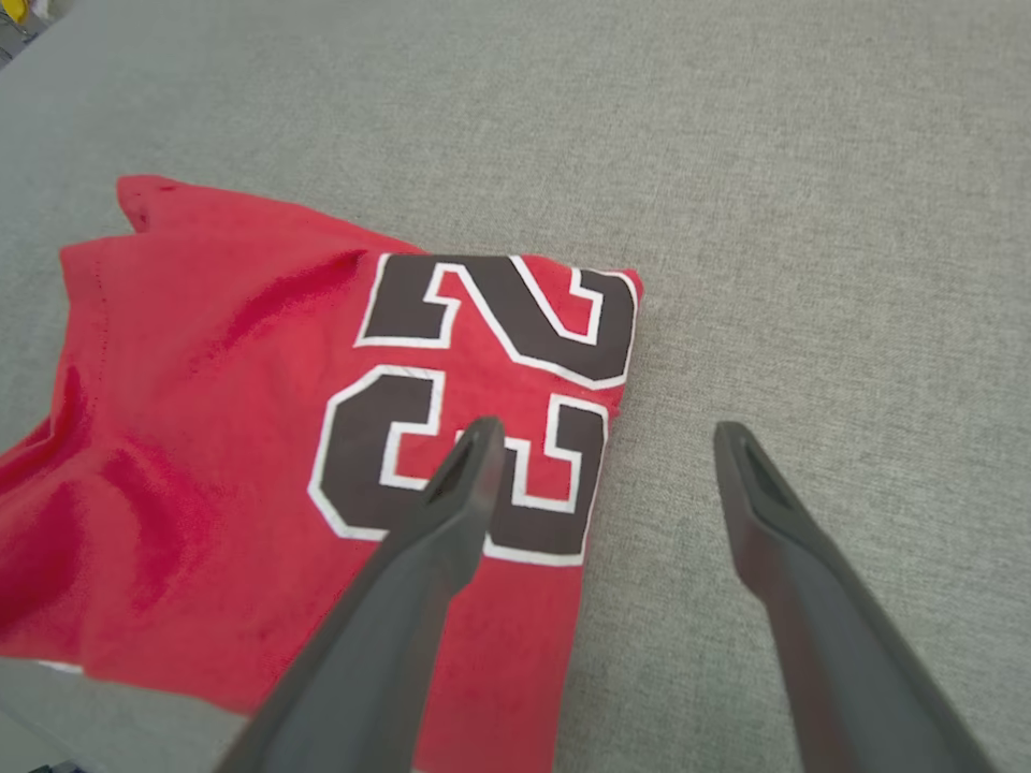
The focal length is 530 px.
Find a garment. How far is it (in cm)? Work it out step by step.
Position in the image: (223, 429)
Endpoints: (215, 704), (313, 210)
Size in pixels = sqrt((313 - 215)**2 + (704 - 210)**2) = 504 px
Real size ~ 15.9 cm
Depth = focal length * real size / size in pixels = 530 * 15.9 / 504 = 16.7 cm
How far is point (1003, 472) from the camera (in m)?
0.149
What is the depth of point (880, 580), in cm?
14.6
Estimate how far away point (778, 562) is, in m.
0.075
